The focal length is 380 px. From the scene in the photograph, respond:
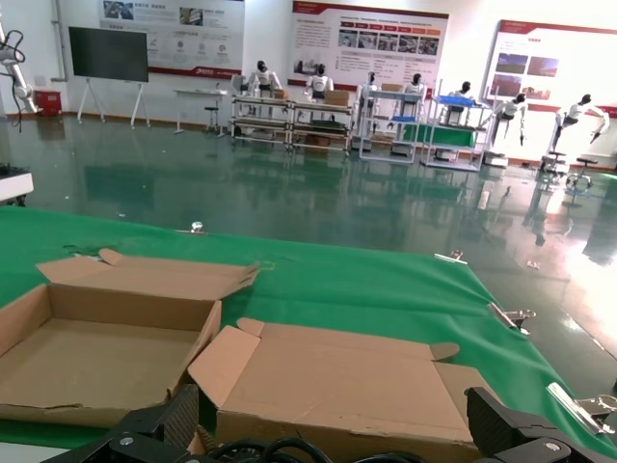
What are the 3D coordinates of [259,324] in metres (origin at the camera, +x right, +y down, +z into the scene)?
(-0.071, 0.127, 0.531)

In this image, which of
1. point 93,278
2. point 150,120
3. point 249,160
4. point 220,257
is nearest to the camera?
point 93,278

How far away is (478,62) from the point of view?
18.908ft

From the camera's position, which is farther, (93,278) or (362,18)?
(362,18)

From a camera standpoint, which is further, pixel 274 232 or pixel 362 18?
pixel 362 18

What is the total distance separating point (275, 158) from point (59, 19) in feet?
13.419

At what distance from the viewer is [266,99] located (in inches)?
210.09

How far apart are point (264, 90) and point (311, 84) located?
0.727m

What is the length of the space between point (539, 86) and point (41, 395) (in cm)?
696.2

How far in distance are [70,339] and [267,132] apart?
573.1 cm

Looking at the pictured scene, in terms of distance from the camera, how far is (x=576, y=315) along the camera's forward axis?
87.29 inches

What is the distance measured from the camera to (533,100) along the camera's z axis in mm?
5778

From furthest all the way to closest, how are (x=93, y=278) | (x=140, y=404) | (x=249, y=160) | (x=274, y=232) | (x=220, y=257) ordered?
(x=249, y=160), (x=274, y=232), (x=220, y=257), (x=93, y=278), (x=140, y=404)

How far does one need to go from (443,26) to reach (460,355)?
6.443 meters

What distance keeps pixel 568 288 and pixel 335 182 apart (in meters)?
2.591

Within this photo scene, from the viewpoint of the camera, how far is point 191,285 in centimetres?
59.8

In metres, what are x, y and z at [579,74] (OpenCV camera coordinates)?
(4.022, -2.379, 5.575)

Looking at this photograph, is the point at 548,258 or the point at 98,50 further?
the point at 98,50

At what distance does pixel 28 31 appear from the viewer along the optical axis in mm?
5548

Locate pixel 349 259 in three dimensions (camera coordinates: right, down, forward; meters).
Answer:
(0.081, 0.054, 0.791)

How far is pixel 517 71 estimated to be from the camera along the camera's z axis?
5.698 meters

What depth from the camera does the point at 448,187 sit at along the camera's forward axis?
4.750m

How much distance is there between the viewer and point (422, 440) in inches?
12.50
